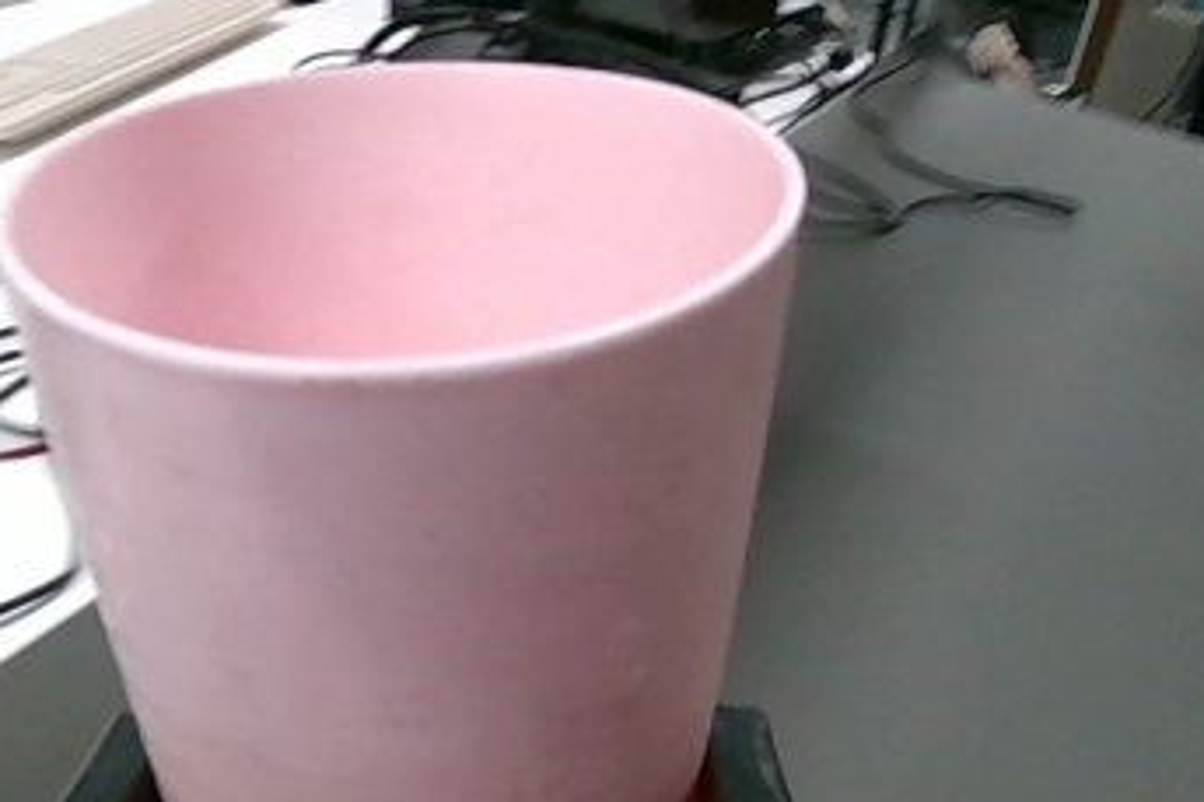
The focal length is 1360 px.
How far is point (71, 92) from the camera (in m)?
1.06
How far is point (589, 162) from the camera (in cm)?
14.9
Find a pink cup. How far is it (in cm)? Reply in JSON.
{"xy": [442, 422], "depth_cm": 9.1}
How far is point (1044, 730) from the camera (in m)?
0.56
